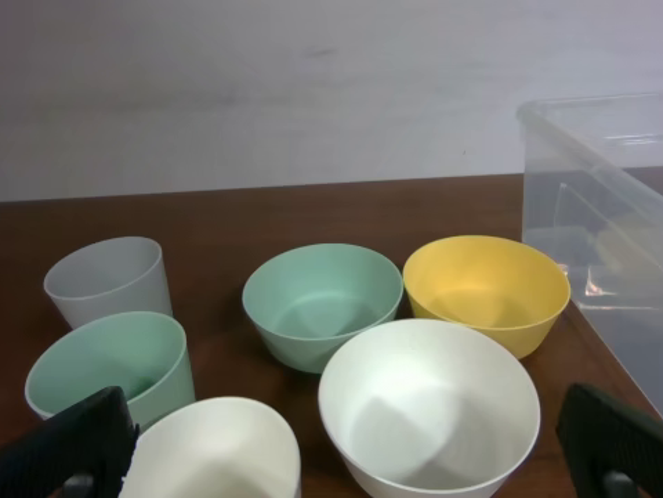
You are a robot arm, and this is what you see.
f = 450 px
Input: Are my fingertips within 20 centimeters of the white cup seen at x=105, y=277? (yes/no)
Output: no
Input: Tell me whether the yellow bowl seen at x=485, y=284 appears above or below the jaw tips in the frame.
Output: above
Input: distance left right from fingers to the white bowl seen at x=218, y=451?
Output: left 7.0 centimeters
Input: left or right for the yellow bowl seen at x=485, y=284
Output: right
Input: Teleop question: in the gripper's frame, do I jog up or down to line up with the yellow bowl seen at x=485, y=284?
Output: down
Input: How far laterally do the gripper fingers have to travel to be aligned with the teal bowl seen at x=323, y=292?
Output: left 2.4 centimeters
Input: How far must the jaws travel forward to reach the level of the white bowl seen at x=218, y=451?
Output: about 9.6 centimeters
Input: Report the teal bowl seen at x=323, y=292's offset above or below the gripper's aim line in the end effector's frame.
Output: down 13.4 centimeters
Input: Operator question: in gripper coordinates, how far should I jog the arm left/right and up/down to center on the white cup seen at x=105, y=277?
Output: left 18.5 centimeters; down 9.4 centimeters
